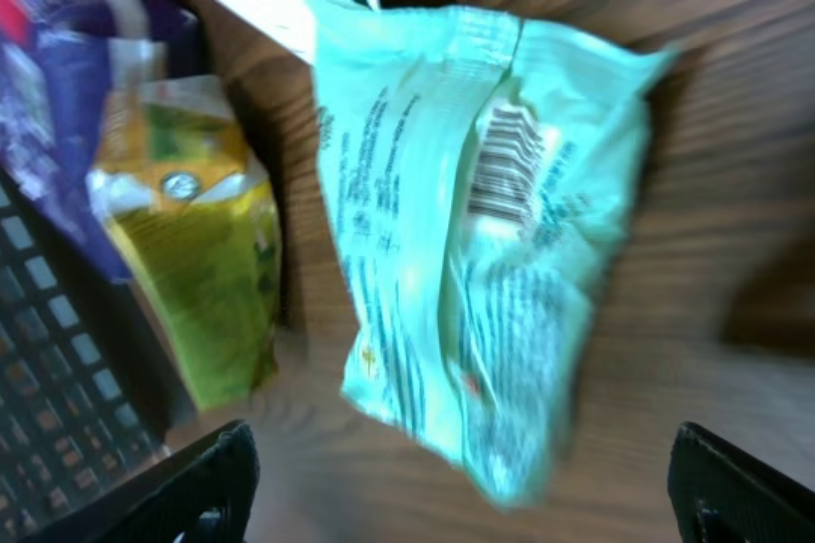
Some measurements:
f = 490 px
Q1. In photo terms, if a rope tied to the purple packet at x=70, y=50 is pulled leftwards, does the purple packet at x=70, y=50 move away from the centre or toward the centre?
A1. Away from the centre

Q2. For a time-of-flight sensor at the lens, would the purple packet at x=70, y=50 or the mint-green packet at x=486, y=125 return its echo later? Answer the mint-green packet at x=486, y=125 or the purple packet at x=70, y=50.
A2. The purple packet

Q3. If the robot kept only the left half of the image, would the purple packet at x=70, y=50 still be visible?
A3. Yes

